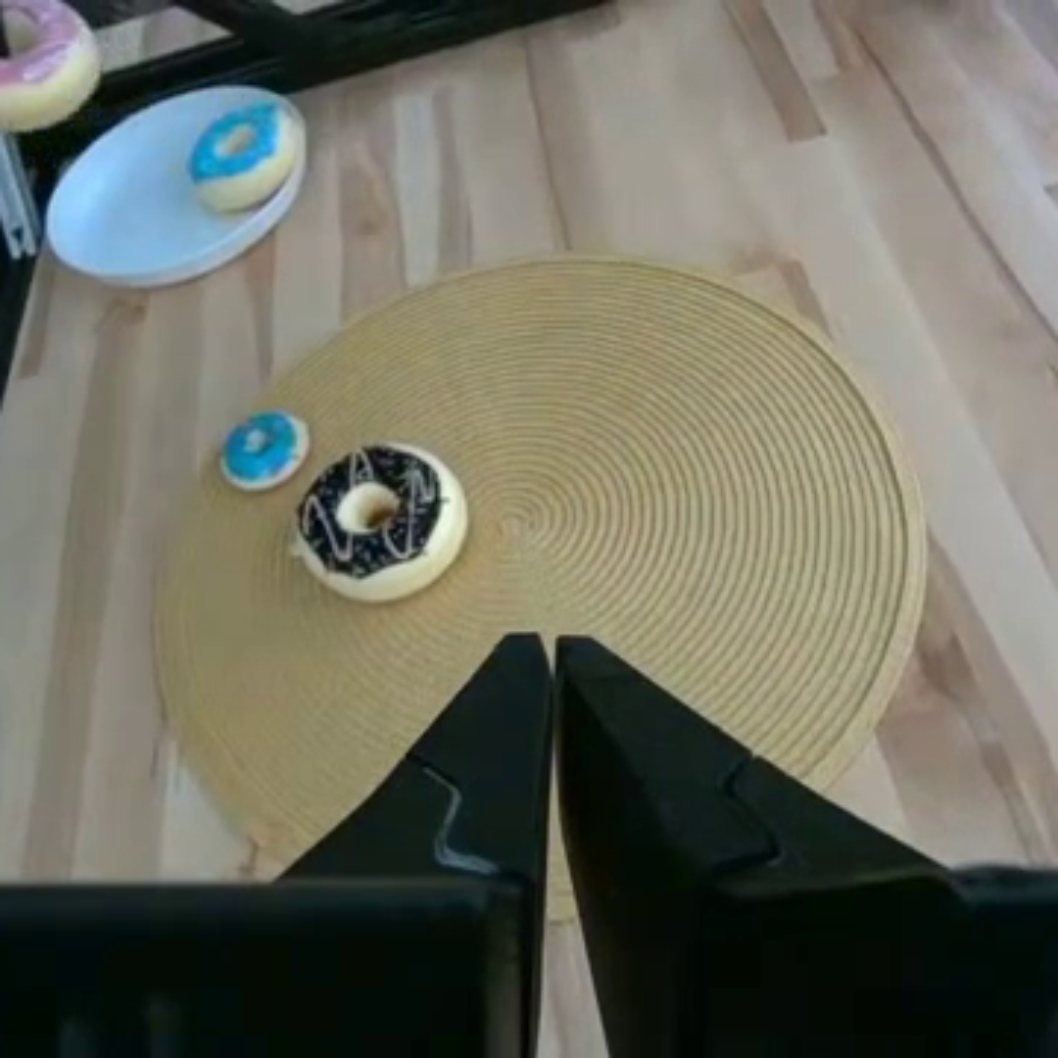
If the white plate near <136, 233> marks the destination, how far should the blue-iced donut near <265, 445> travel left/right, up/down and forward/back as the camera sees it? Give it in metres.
left by 0.122m, then up by 0.158m, then forward by 0.143m
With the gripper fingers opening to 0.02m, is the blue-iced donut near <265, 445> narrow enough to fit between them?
no
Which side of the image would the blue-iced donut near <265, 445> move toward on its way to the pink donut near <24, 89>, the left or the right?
left
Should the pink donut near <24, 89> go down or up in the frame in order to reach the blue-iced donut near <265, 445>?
down
